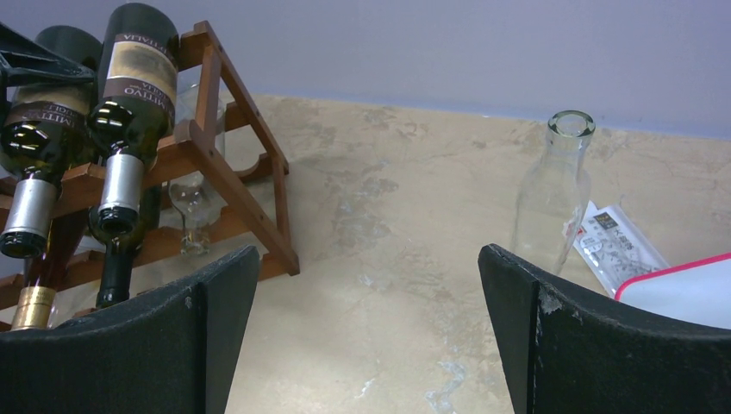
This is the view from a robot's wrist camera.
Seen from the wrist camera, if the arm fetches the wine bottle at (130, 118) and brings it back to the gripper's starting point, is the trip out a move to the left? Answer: yes
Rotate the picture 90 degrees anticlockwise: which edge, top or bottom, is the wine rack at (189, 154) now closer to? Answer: bottom
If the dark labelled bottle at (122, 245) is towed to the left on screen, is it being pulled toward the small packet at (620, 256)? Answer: no
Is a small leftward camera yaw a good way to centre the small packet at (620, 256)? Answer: no
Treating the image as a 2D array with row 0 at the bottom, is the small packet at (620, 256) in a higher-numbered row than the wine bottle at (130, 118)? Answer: no
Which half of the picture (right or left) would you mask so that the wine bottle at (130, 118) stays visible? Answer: right
